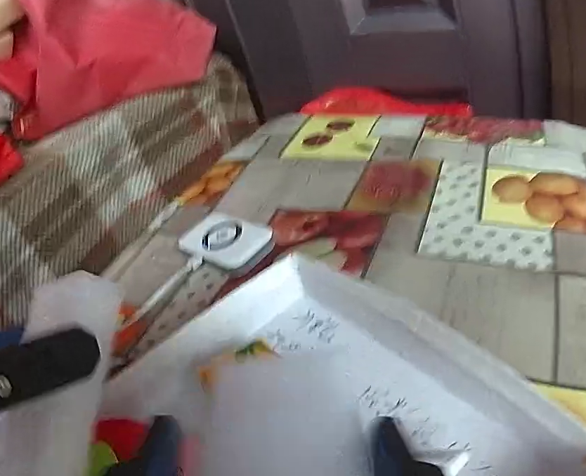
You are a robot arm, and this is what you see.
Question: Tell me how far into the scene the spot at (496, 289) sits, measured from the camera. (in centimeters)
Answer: around 30.4 cm

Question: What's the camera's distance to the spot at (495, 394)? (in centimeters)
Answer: around 21.1 cm

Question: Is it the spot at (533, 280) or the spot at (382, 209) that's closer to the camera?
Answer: the spot at (533, 280)

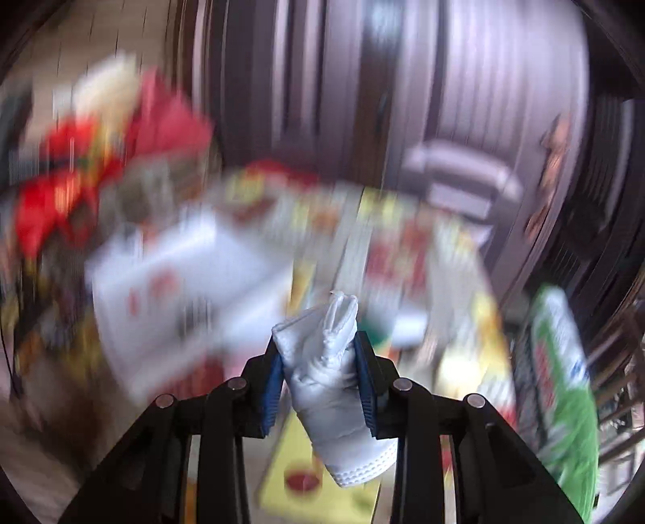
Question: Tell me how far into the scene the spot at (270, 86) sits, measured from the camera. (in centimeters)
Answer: around 80.2 cm

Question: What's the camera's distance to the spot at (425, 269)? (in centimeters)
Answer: around 47.0 cm

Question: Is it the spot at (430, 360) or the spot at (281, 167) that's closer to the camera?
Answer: the spot at (430, 360)

